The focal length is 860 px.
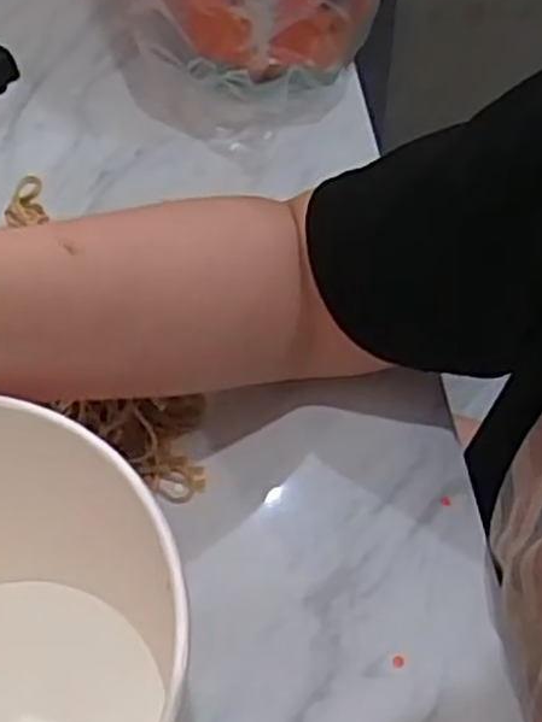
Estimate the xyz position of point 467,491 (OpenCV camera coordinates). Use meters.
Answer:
(0.096, 0.063, 0.417)

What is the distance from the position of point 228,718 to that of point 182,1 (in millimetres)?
381

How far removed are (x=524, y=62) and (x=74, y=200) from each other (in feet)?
1.826

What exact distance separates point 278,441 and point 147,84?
26.3 centimetres

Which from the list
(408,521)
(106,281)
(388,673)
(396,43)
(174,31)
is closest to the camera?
(106,281)

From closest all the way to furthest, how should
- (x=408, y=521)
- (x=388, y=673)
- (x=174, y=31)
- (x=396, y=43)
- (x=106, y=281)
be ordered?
(x=106, y=281) < (x=388, y=673) < (x=408, y=521) < (x=174, y=31) < (x=396, y=43)

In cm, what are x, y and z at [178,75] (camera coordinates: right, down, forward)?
(-5.9, -18.0, 53.8)

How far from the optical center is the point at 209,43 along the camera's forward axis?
20.61 inches

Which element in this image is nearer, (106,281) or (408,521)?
(106,281)

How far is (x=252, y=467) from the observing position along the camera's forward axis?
0.424 m

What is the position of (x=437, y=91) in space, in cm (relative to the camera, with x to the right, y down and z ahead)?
(17.0, -27.6, 87.1)

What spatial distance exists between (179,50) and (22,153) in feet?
0.404

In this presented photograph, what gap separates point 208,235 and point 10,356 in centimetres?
10.3

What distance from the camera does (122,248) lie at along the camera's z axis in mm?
319

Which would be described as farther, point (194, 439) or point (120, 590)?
point (194, 439)

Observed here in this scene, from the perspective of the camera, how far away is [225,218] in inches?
14.70

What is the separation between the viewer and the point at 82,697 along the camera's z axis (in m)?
0.347

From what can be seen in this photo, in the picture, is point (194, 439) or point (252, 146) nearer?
point (194, 439)

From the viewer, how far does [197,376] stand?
37.4 cm

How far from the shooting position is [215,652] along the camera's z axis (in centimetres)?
36.9

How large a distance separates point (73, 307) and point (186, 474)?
13.8 centimetres

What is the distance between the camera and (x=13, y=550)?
381mm

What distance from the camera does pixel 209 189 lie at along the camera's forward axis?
1.786ft
